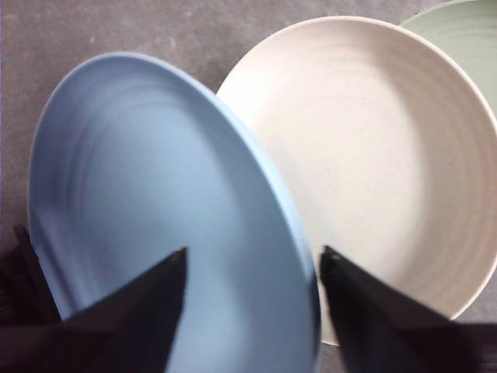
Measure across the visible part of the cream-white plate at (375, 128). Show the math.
True size: about 17.4 cm
Edges: (306, 21), (471, 301)
Apparent size = sqrt((471 - 306)^2 + (301 - 21)^2) = 325 px
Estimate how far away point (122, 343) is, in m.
0.081
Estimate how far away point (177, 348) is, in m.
0.175
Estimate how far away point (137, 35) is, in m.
0.353
